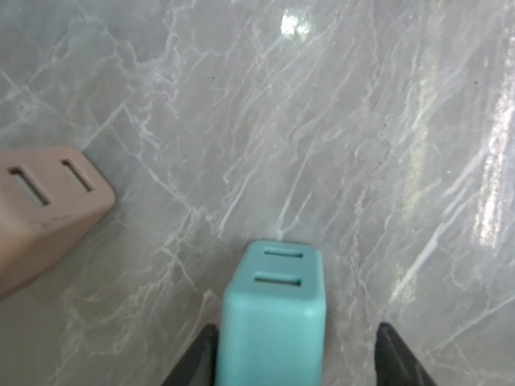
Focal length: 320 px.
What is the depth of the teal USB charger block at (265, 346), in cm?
7.5
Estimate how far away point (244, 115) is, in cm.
11.0
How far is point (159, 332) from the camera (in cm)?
12.0
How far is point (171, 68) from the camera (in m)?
0.109
